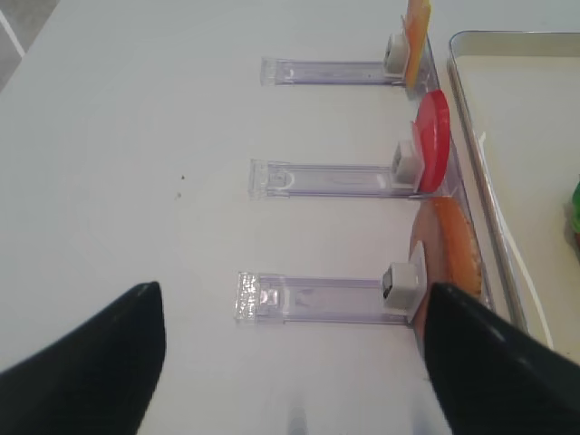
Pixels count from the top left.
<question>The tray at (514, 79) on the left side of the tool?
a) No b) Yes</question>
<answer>a</answer>
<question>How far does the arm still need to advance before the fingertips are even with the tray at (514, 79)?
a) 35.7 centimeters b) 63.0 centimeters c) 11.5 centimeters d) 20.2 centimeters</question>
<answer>a</answer>
